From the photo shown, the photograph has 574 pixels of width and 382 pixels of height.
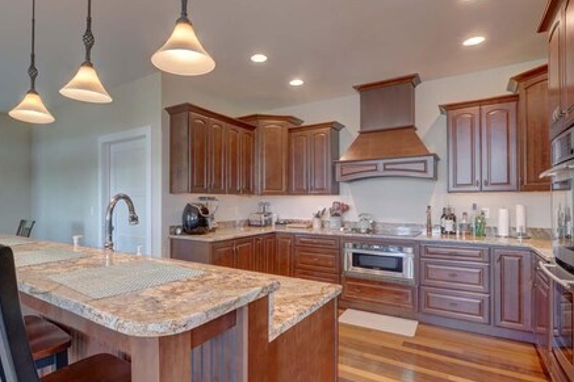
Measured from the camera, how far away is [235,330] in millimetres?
924

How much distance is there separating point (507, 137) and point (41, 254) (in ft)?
13.6

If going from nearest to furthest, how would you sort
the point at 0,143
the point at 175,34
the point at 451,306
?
the point at 175,34 → the point at 451,306 → the point at 0,143

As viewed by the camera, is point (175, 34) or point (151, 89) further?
point (151, 89)

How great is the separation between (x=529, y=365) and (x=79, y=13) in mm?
4636

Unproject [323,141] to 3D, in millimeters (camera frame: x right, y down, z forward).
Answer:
(485, -693, 4756)

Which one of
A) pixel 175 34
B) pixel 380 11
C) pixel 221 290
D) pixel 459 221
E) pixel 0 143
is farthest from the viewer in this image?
pixel 0 143

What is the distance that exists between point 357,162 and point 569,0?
2517mm

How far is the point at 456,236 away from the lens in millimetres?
3754

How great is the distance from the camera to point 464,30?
3149 millimetres

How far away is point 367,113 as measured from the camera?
4396 millimetres

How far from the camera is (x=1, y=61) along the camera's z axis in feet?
11.2

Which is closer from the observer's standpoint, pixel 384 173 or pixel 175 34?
pixel 175 34

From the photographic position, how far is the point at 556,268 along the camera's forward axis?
2.12 m

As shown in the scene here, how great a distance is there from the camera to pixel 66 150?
495 centimetres

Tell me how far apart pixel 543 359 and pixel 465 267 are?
3.00ft

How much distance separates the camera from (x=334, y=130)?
4836 millimetres

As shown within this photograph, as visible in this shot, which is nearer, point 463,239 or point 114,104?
point 463,239

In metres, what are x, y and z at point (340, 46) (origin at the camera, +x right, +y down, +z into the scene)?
(0.50, -1.40, 3.34)

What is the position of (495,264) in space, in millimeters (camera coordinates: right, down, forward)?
(1966, 713, 3332)

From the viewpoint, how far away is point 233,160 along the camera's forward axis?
4496 millimetres

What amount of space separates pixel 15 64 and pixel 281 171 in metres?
3.51

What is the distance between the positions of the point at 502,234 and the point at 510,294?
2.38 ft
